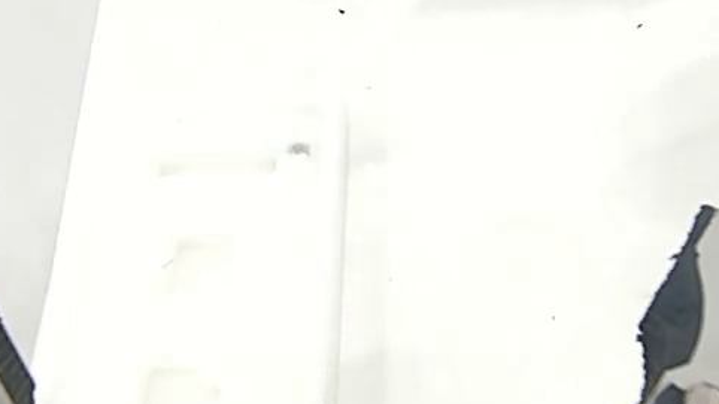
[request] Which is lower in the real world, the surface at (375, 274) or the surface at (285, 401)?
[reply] The surface at (375, 274)
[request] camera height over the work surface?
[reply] 46.9 centimeters
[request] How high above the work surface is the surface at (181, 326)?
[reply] 2.8 centimeters
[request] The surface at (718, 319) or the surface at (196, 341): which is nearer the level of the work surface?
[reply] The surface at (196, 341)
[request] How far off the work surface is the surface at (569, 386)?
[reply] 0.0 centimeters
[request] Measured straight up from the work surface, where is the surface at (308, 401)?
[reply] 3.5 centimeters
